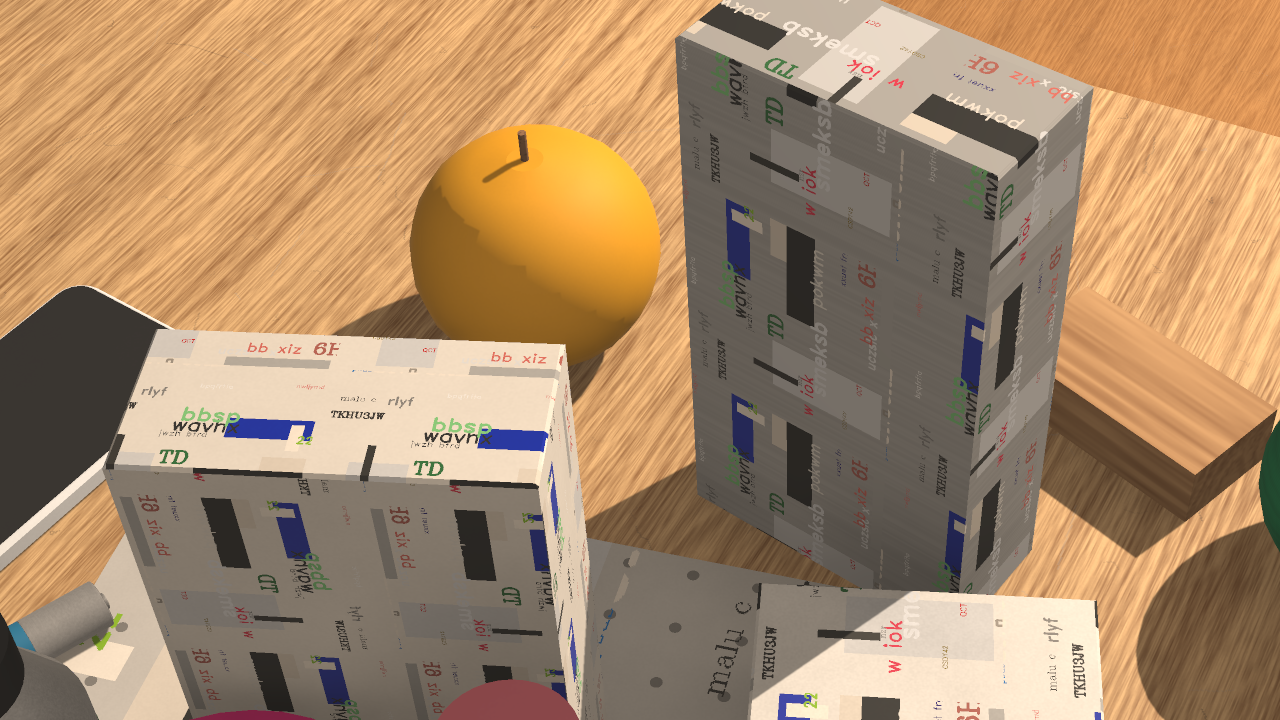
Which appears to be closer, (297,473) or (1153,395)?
(297,473)

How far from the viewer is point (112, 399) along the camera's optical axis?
0.633 metres

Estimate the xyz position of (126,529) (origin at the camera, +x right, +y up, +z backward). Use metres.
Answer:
(-0.106, -0.035, -0.419)

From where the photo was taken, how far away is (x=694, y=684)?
556mm

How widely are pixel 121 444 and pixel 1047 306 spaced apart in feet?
0.747

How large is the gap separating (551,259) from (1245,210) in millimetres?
245

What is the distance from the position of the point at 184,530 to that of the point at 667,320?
0.265 meters

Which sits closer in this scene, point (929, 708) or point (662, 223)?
point (929, 708)

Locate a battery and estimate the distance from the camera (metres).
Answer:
[64, 622], 0.566 metres

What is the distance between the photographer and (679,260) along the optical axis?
677mm

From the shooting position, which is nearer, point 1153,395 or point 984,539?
point 984,539

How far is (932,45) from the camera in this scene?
476mm

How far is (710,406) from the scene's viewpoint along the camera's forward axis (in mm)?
570

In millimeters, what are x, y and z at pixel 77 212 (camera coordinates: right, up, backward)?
(-197, 52, -710)

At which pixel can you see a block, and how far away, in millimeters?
(1152, 407), 591 millimeters

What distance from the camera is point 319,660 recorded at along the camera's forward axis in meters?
0.445

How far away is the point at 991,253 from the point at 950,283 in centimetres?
1.8

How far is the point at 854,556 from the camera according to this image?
568 mm

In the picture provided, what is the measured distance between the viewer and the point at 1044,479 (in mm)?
601
